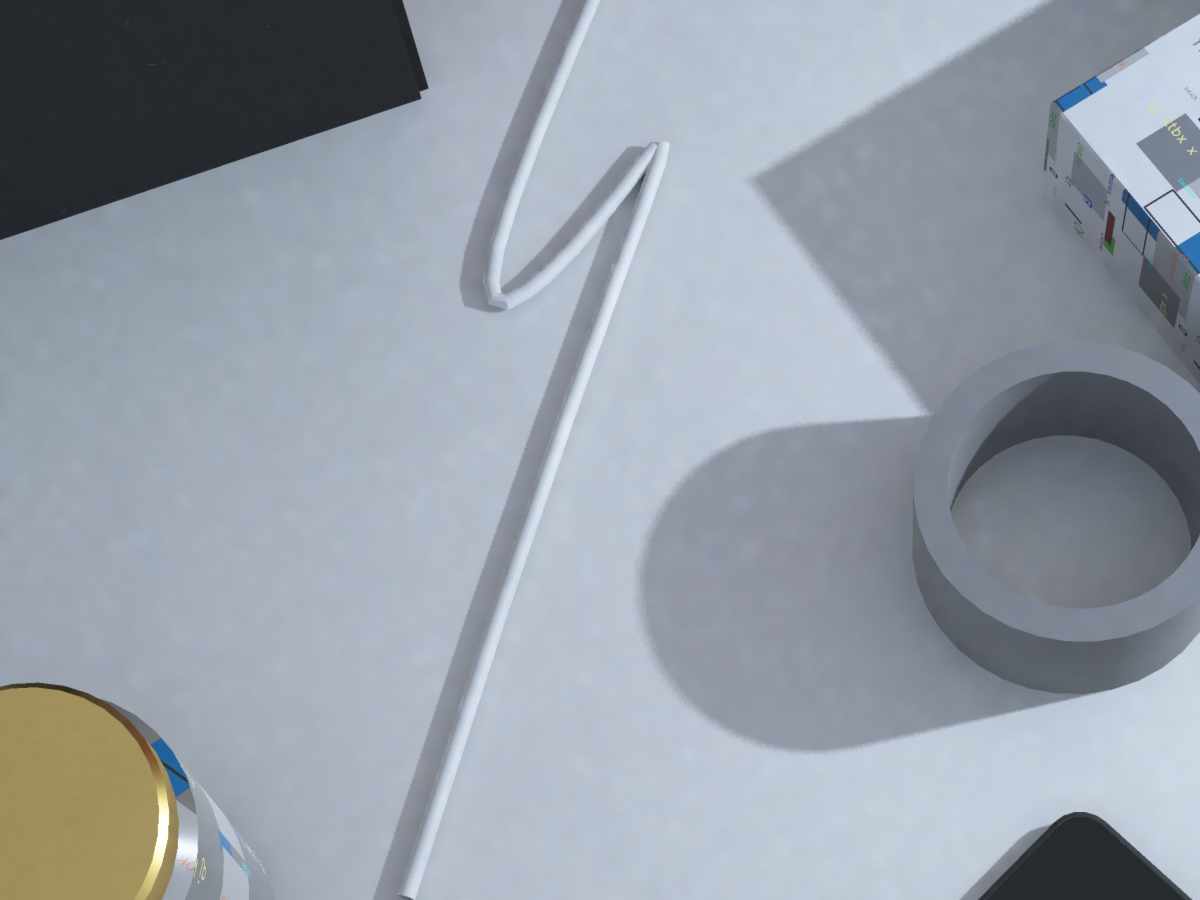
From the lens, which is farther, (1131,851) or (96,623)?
(96,623)

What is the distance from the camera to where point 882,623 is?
845 mm

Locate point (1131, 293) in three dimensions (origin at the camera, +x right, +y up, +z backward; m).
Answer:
(0.171, 0.050, -0.876)

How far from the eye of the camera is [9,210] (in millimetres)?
916

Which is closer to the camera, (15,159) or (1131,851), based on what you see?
(1131,851)

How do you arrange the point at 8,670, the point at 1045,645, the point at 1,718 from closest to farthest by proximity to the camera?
the point at 1,718, the point at 1045,645, the point at 8,670

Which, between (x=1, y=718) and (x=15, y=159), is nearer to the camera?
(x=1, y=718)

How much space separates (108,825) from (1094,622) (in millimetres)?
286

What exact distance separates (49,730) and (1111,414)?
13.31 inches

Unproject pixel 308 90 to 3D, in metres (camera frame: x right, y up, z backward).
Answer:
(-0.097, 0.120, -0.910)

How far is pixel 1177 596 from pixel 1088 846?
0.260ft

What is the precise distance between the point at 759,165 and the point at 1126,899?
274mm

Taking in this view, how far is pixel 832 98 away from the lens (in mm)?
921

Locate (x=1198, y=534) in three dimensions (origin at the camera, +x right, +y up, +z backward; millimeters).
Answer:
(181, -26, -823)

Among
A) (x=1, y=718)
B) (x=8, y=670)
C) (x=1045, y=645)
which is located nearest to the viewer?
(x=1, y=718)

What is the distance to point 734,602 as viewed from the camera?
2.796ft

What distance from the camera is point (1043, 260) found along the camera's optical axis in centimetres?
88.9

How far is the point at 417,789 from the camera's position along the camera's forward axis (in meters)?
0.838

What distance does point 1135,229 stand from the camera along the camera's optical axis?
0.842 m

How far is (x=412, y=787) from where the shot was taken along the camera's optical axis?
0.838 m

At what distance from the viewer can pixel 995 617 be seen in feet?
2.596

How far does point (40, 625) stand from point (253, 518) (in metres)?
0.076

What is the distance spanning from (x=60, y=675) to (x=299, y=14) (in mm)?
224
